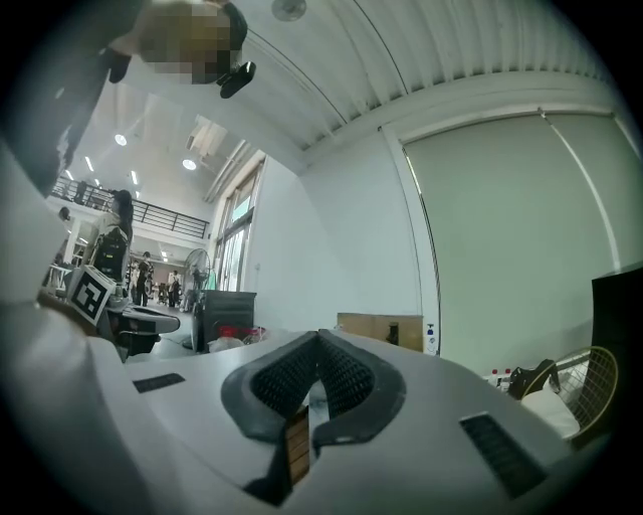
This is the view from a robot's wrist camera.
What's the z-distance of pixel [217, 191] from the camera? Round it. It's 533 centimetres away.
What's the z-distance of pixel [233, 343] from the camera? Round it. It's 102 centimetres away.
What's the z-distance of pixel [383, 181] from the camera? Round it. It's 114 centimetres away.
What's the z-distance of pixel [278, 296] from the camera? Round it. It's 167 centimetres away.
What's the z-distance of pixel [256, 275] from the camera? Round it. It's 209 centimetres away.
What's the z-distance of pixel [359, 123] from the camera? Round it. It's 130 centimetres away.
